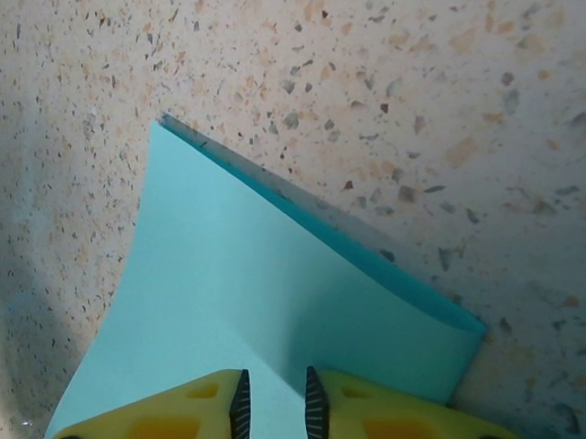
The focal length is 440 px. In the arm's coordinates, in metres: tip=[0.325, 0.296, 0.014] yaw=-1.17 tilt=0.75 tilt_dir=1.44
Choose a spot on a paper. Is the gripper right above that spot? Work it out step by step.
Paper: pixel (237, 290)
Spot straight below the gripper: (295, 381)
Offset right in the image ≈ -0.017 m
Offset up in the image ≈ 0.018 m
Image right, in the arm's axes = (cos(yaw), sin(yaw)) = (cos(-1.17), sin(-1.17)) = (0.390, -0.921)
Image up, in the arm's axes = (-sin(yaw), cos(yaw)) = (0.921, 0.390)
Move = offset right × image right + offset up × image up = -0.017 × (0.390, -0.921) + 0.018 × (0.921, 0.390) = (0.010, 0.023) m
Target = tip + move = (0.325, 0.296) + (0.010, 0.023) = (0.335, 0.319) m
Length of the move = √(0.010² + 0.023²) = 0.025 m
Lined up (within 0.02 m)? 0.025 ≥ 0.02, so no
